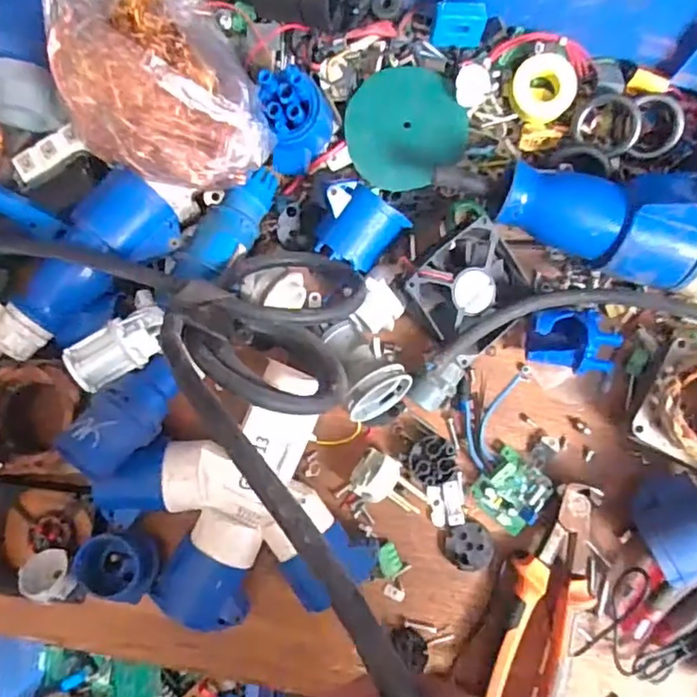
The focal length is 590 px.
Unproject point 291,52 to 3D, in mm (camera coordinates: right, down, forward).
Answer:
(-45, -233, 464)

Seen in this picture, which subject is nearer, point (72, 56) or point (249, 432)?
point (72, 56)

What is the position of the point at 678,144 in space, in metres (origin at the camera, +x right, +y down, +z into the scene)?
(0.254, -0.157, 0.452)

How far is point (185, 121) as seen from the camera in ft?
1.181

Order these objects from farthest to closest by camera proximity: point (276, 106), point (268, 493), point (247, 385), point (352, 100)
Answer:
1. point (352, 100)
2. point (276, 106)
3. point (247, 385)
4. point (268, 493)

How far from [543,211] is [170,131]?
0.816ft

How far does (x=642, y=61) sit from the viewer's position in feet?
1.470

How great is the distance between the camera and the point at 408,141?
1.484 ft

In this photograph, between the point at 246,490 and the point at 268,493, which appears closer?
the point at 268,493

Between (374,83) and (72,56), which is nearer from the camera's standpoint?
(72,56)

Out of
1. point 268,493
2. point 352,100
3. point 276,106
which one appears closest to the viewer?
point 268,493

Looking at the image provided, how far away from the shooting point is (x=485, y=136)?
1.532ft

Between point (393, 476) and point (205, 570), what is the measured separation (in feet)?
0.481

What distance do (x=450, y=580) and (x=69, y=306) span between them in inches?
13.37

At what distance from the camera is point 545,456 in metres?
0.449

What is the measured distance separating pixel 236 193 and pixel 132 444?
0.630 feet

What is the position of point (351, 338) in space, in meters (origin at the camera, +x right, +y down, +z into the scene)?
(0.002, -0.007, 0.430)

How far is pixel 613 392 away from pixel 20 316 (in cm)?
42.8

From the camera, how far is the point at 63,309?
15.79 inches

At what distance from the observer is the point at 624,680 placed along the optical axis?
44.4cm

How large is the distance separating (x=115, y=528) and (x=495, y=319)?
1.012ft

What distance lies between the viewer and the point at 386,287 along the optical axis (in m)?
0.429

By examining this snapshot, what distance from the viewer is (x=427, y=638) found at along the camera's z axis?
445 mm
